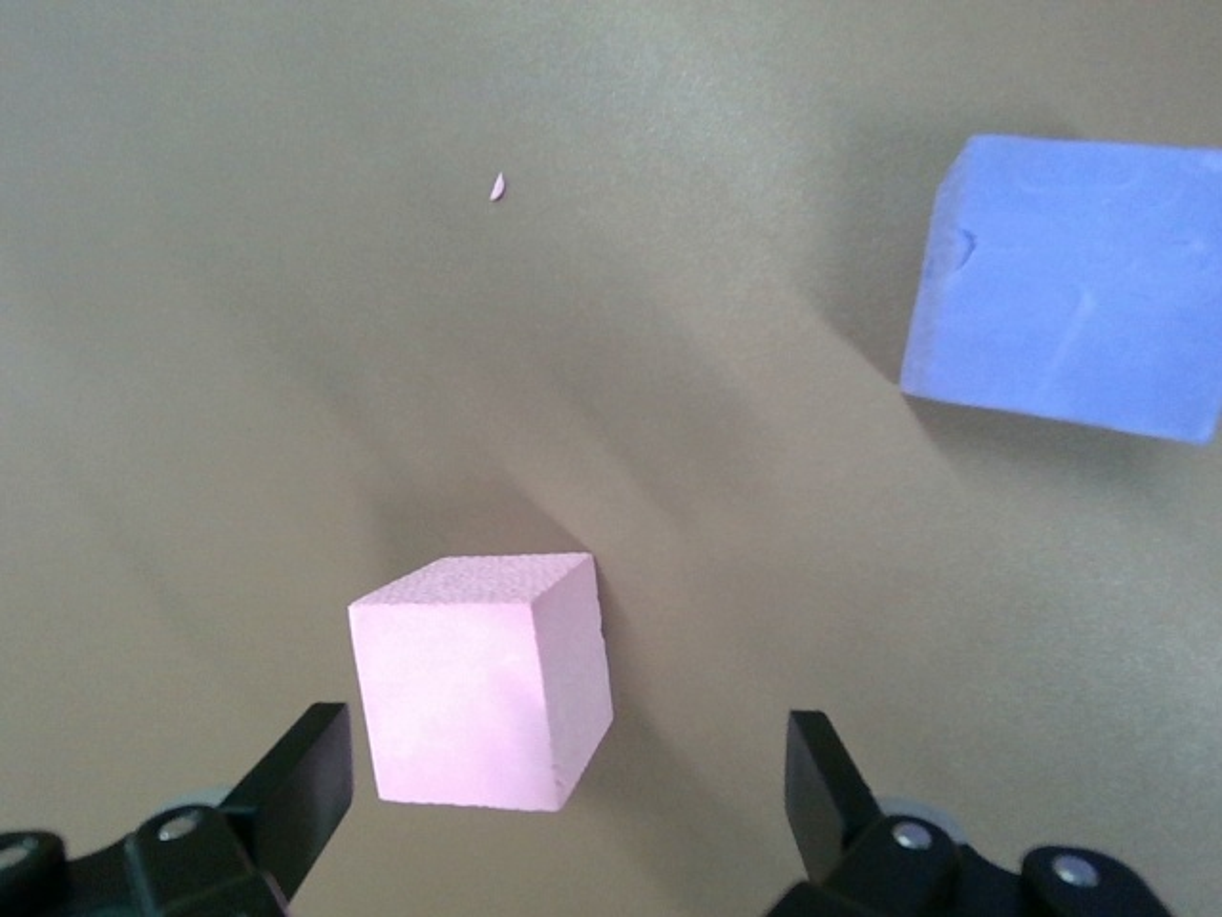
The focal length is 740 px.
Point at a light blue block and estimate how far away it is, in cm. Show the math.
Pixel: (1072, 295)
Endpoints: (1057, 417), (1099, 143)
Span in pixels = √((1099 - 1057)² + (417 - 143)²) = 277 px
True span ≈ 5.7 cm
Distance from the camera = focal length · true span / span in pixels = 740 · 5.7 / 277 = 15.2 cm
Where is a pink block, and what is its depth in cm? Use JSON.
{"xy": [482, 654], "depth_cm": 21.0}
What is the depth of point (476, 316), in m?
0.261
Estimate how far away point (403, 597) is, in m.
0.223
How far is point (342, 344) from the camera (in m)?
0.276
